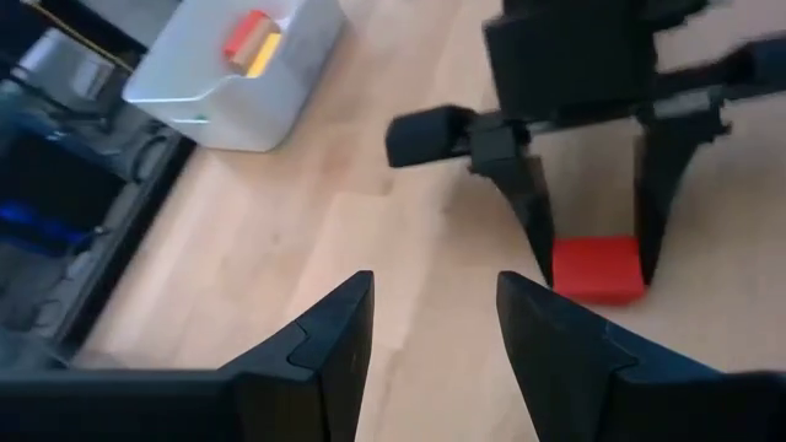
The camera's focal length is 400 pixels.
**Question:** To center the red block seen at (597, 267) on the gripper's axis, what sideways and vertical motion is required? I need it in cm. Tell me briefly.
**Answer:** Shift 8.6 cm to the right and 2.9 cm down.

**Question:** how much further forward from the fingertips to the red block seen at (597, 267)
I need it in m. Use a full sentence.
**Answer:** The red block seen at (597, 267) lies ahead of the gripper tips, along the gripper axis, by 0.076 m.

